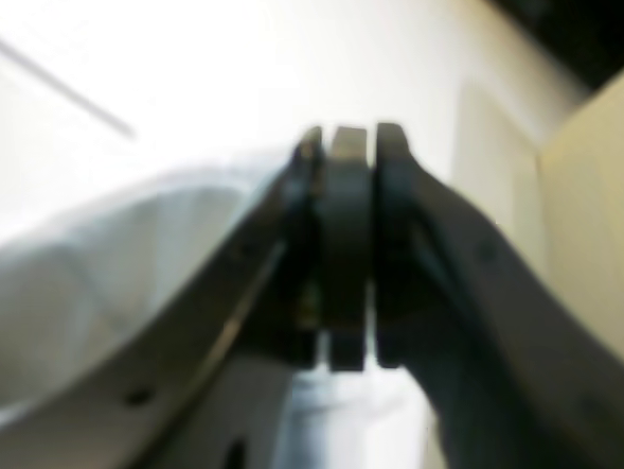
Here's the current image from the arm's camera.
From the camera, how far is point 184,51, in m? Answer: 0.563 metres
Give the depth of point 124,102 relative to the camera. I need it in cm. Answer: 48.8 centimetres
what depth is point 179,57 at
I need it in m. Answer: 0.556 metres
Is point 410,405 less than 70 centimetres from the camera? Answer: yep
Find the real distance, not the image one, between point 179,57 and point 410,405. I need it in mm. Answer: 378 millimetres
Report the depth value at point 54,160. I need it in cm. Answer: 42.4 centimetres
